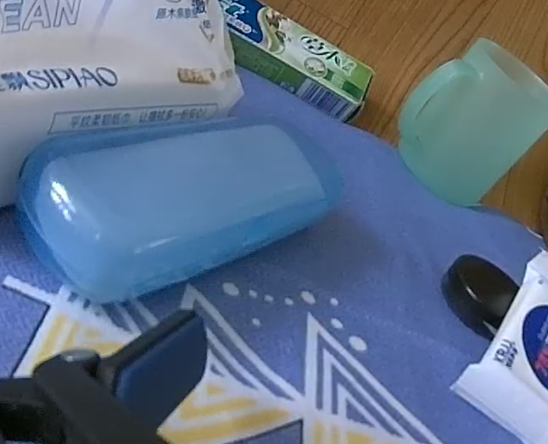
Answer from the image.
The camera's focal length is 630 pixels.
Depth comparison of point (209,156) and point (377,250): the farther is point (377,250).
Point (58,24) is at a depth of 7 in.
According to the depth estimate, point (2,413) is 4 in from the camera.
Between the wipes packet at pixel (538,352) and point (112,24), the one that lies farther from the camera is the wipes packet at pixel (538,352).
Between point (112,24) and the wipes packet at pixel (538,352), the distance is 8 in.
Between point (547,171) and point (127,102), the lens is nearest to point (127,102).
